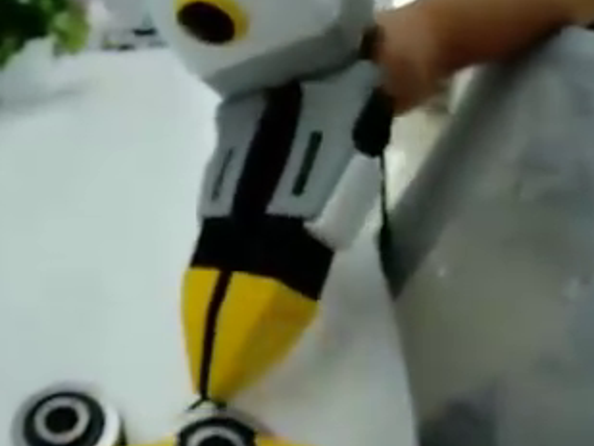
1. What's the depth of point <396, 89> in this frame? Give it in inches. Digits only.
8.0
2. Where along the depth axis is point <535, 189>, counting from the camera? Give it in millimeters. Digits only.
210
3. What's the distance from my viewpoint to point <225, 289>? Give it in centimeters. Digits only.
14.8
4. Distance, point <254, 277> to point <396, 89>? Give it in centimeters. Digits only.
13.2
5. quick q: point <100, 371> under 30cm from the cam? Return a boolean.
True
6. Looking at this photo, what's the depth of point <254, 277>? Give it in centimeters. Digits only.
13.2
